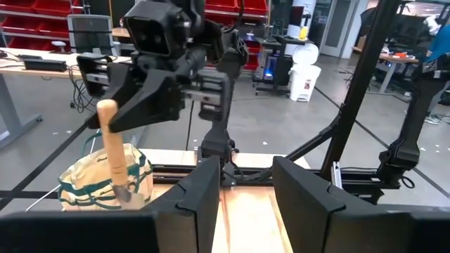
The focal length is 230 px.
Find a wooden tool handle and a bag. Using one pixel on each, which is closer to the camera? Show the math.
Wooden tool handle: at (107, 105), depth ≈ 19.8 cm
Bag: at (86, 194), depth ≈ 47.8 cm
Compare the depths: 19.8 < 47.8
Closer to the camera: wooden tool handle
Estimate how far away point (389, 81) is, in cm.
498.9
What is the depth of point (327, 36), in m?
6.03
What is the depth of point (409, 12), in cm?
469.5
